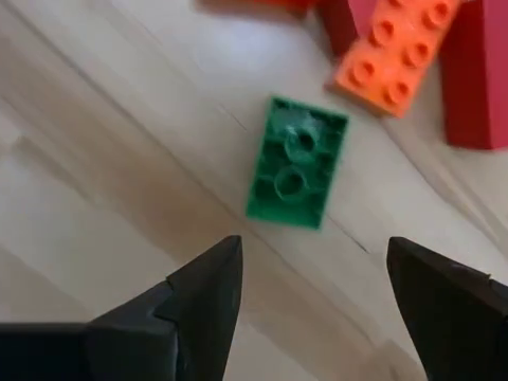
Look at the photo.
Estimate the left/right move needed to align the gripper with the green brick near (297, 162).
Answer: Left: 7 mm.
Where is the orange brick near (399, 53) relative to my fingertips, in my own frame?
1: right: 32 mm / up: 59 mm / forward: 47 mm 2: right: 32 mm / down: 59 mm / forward: 47 mm 3: left: 32 mm / up: 59 mm / forward: 47 mm 4: left: 32 mm / down: 59 mm / forward: 47 mm
Answer: 1
For alignment with the long red brick near (496, 72), how should the TCP move sideways and vertically in the tool frame?
1: right: 69 mm / down: 53 mm 2: left: 69 mm / down: 53 mm 3: left: 69 mm / up: 53 mm 4: right: 69 mm / up: 53 mm
Answer: 4
Do the fingers need to come up or go down in the wrist cam's view to aim at the green brick near (297, 162)?
1: up 2: down
Answer: 1
